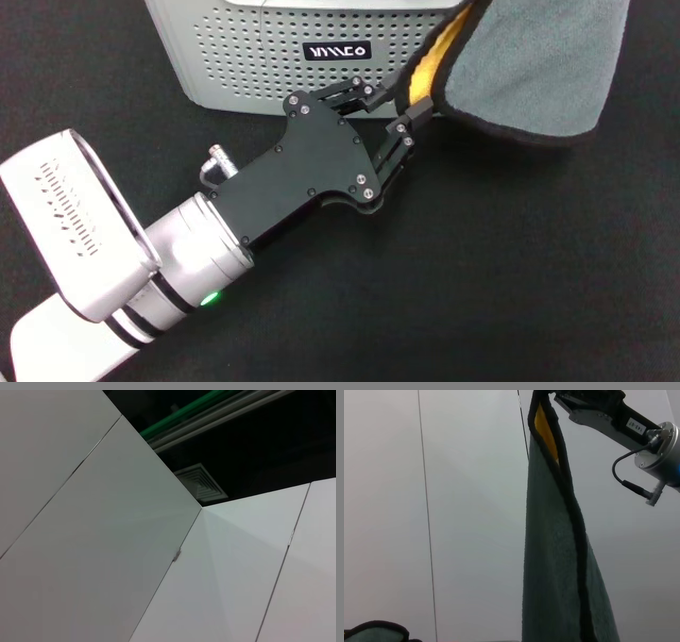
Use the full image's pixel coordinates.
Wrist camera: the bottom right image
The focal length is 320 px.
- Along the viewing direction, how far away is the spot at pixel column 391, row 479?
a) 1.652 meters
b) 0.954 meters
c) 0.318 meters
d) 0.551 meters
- d
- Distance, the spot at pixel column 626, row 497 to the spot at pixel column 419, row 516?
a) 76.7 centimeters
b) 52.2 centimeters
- b
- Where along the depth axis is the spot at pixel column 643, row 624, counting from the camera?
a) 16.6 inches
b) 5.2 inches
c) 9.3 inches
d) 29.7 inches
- d
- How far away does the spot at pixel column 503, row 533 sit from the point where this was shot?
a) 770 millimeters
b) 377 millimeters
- a
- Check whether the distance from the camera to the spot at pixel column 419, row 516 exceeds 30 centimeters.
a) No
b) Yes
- b
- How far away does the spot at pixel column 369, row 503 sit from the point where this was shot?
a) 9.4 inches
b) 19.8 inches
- b
